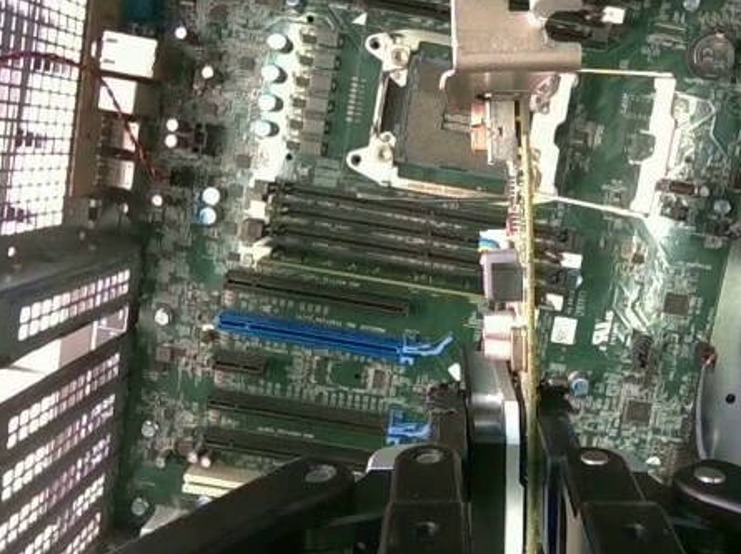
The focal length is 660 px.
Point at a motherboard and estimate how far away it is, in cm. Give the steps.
Pixel: (322, 205)
Edges: (132, 189), (722, 278)
Size in the image = sqrt((722 - 132)^2 + (278 - 189)^2) = 597 px
True size: about 29.2 cm
Depth = focal length * true size / size in the image = 660 * 29.2 / 597 = 32.3 cm
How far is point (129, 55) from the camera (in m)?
0.282
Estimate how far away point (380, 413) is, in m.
0.330
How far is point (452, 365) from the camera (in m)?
0.329
